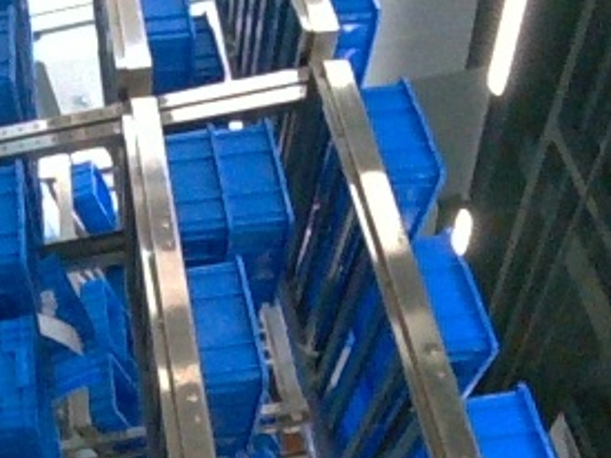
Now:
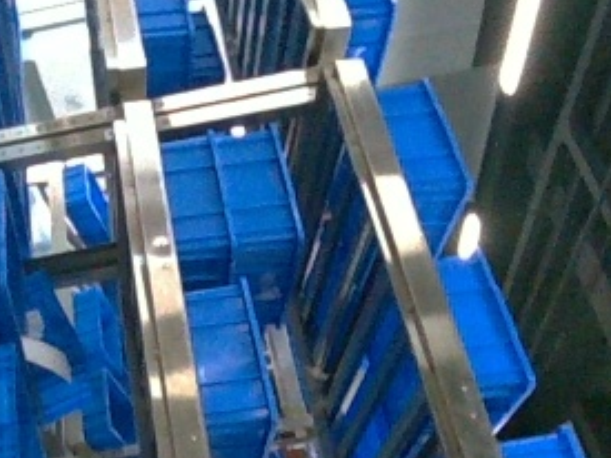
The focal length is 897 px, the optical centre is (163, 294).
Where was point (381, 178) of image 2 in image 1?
[365, 174]
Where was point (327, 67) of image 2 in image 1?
[316, 68]
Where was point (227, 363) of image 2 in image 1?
[224, 331]
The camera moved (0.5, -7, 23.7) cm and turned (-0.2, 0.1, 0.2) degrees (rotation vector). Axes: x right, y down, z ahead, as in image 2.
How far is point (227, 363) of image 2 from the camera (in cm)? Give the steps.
Same point in image 1: (224, 331)
Lens distortion: small
Corrected for the turn = (224, 331) rotated by (0.2, -0.1, -0.2) degrees = (223, 328)
Disparity in y = 328 - 363 = -35 px
Pixels from centre = 328 - 294 = 34 px
Depth = (focal length * move down - pixels from centre * move ahead) / disparity = (897 * (-7) - 34 * 23.7) / (-35) = (-6279 - 805.8) / (-35) = -7084.8 / (-35) = 202.4 cm
